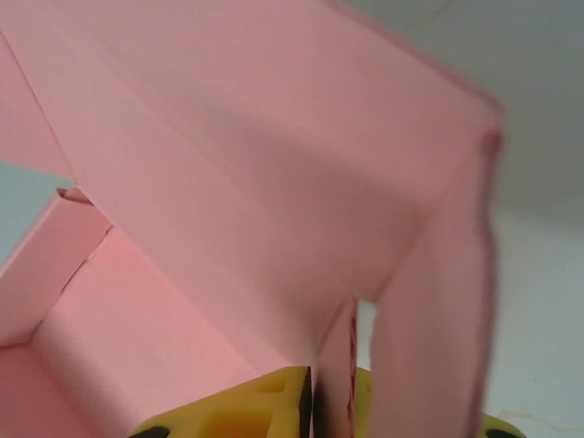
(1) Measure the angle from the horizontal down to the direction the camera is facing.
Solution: ~69 degrees
